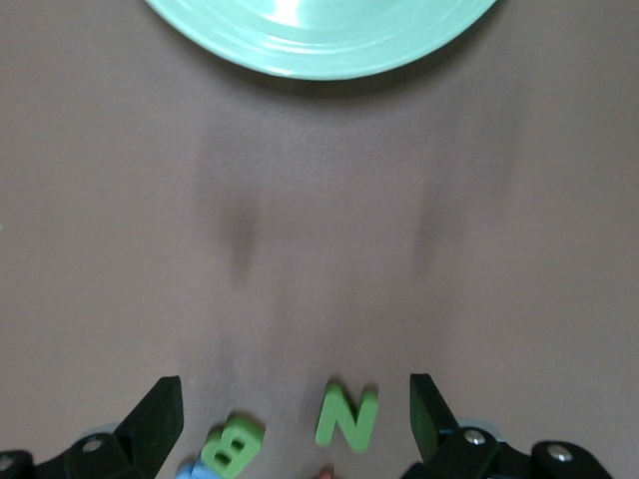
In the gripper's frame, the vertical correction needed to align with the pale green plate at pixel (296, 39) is 5.9 in up.
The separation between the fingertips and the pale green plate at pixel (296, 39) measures 6.0 in.
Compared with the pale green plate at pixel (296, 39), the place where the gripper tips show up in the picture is lower.
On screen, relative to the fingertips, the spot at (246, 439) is lower.
